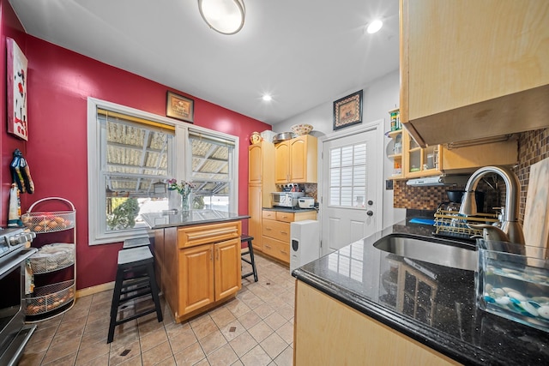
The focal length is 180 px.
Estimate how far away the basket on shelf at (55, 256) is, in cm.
162.9
